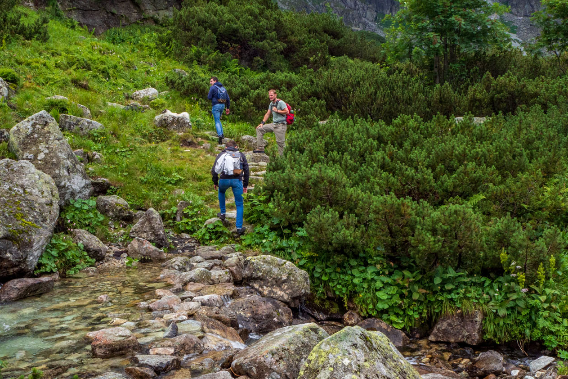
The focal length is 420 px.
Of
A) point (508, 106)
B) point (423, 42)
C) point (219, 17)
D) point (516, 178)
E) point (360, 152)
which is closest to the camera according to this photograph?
point (516, 178)

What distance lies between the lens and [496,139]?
878 cm

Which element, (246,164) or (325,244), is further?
(246,164)

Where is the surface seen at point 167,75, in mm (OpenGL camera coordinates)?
(-4339, 4229, -15403)

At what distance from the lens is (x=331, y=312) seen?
20.0 feet

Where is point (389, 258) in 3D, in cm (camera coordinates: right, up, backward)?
(153, -99, -618)

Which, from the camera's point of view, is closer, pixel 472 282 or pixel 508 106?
pixel 472 282

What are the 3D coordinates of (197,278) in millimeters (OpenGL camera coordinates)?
(-1281, -1306, -6304)

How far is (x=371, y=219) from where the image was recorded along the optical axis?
6.24m

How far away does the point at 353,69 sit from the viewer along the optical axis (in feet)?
56.2

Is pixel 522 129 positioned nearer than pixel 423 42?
Yes

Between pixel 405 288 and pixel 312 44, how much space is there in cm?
1729

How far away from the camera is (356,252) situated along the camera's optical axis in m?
6.22

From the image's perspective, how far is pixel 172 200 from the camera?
9131mm

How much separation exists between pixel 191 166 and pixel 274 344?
7343 mm

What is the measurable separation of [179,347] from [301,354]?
1.22 meters

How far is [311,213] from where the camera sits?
6.30 meters

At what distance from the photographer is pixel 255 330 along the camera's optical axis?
17.3ft

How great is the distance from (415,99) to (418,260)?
9278mm

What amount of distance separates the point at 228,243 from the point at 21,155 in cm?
412

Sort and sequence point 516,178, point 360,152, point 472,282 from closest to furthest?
point 472,282 < point 516,178 < point 360,152

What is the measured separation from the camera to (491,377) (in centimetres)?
477

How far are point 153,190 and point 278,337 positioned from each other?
6054mm
